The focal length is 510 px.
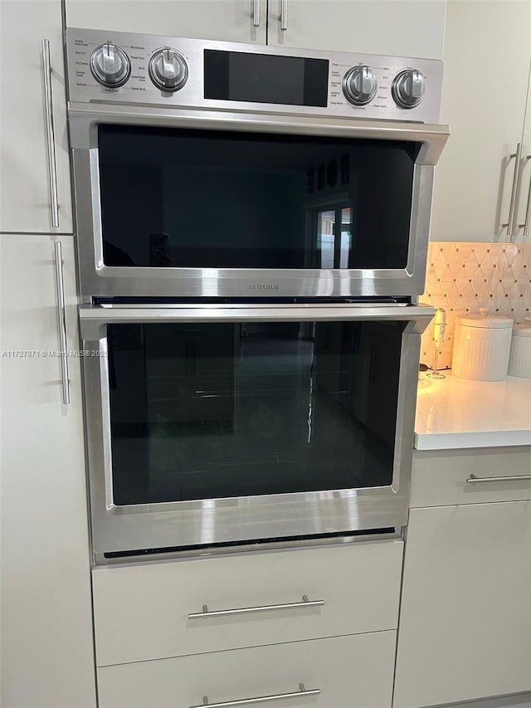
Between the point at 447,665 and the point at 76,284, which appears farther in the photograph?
the point at 447,665

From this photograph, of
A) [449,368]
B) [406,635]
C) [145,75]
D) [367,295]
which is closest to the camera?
[145,75]

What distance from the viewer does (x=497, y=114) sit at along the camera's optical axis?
142cm

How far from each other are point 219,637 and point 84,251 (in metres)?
0.96

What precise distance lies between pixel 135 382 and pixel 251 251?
0.37 m

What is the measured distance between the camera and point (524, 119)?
1.44m

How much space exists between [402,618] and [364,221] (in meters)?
1.02

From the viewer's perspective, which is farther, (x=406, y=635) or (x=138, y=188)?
(x=406, y=635)

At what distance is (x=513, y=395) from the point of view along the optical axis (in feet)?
5.13

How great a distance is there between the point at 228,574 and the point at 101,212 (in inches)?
34.2

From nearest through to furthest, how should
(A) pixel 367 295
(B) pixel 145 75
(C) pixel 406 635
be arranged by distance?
(B) pixel 145 75
(A) pixel 367 295
(C) pixel 406 635

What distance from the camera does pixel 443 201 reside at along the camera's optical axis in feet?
4.76

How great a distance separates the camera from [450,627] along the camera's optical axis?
4.46ft

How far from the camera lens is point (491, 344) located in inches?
66.8

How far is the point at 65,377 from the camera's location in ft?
3.47

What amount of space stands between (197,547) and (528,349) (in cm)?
129

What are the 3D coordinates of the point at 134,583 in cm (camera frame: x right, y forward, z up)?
(-30, 118, -53)

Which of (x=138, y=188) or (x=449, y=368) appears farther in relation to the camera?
(x=449, y=368)

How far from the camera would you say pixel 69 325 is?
1047 mm

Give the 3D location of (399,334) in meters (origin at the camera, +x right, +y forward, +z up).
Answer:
(0.31, 1.17, 0.05)

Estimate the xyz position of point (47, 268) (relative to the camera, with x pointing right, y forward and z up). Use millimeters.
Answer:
(-435, 1014, 171)

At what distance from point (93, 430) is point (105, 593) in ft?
1.31

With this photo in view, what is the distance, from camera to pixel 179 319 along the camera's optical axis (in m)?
1.04
